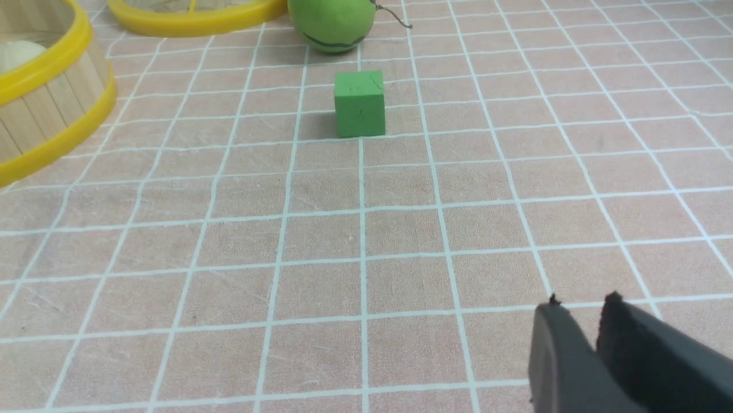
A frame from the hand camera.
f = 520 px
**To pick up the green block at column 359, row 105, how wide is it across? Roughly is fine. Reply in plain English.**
The real width of the green block at column 359, row 105 is roughly 4 cm.

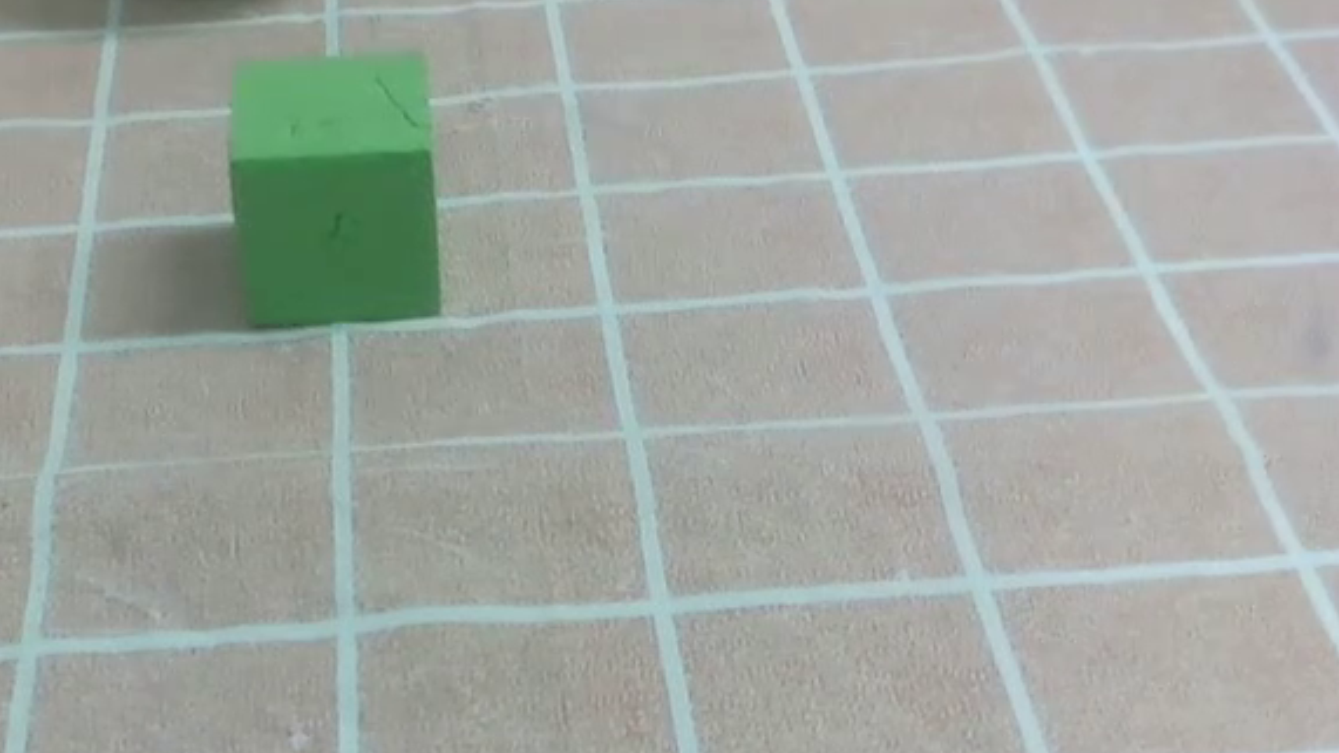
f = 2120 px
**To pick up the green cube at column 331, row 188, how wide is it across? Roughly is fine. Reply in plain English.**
The real width of the green cube at column 331, row 188 is roughly 4 cm.

